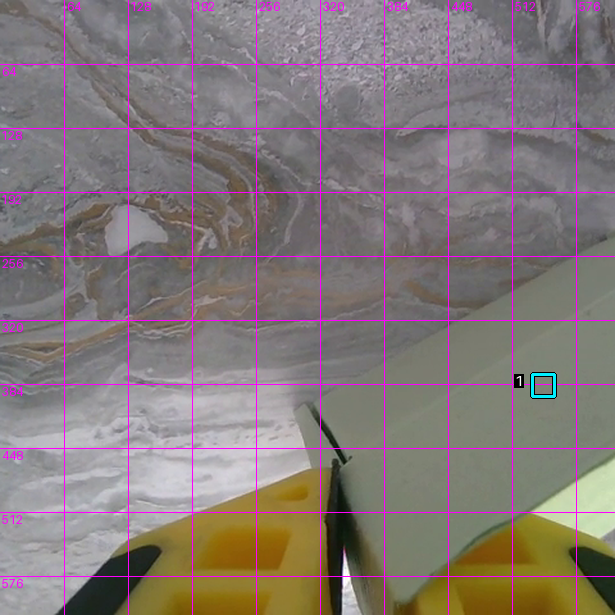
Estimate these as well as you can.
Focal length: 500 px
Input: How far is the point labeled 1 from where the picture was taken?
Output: about 90 millimetres
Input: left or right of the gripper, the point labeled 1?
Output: right
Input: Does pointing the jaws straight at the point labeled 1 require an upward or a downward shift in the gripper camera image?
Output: up
